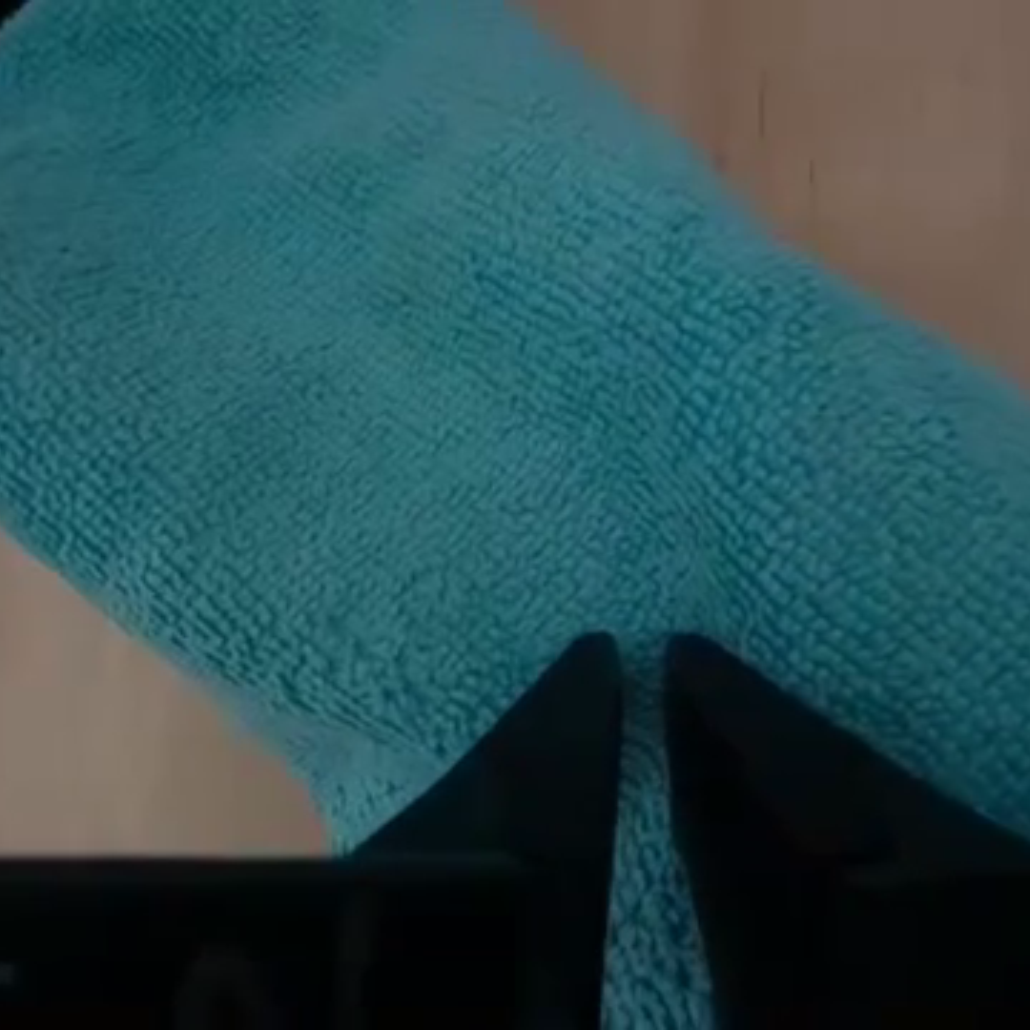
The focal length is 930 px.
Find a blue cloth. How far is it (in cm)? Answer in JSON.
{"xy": [384, 376], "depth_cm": 12.7}
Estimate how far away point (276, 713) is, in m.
0.119
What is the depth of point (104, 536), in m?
0.124
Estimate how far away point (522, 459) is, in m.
0.119
